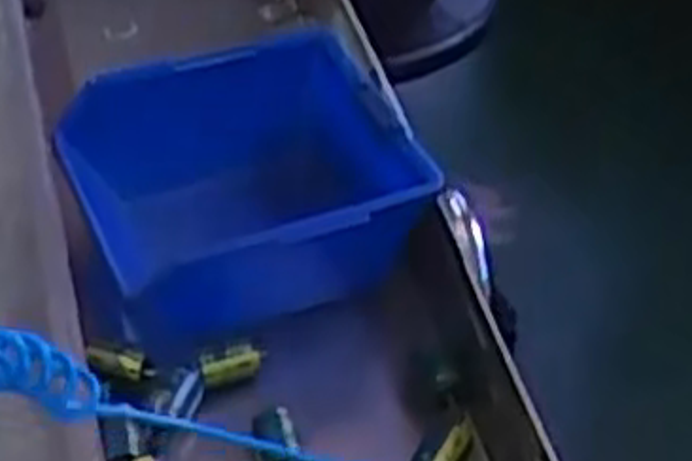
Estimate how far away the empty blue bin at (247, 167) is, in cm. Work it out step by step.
Edges: (96, 242), (422, 146)
True span ~ 13.7 cm
Apparent span = sqrt((422 - 96)**2 + (242 - 146)**2) = 340 px
Focal length ~ 1320 px
Distance from the camera = focal length * true span / apparent span = 1320 * 13.7 / 340 = 53.2 cm
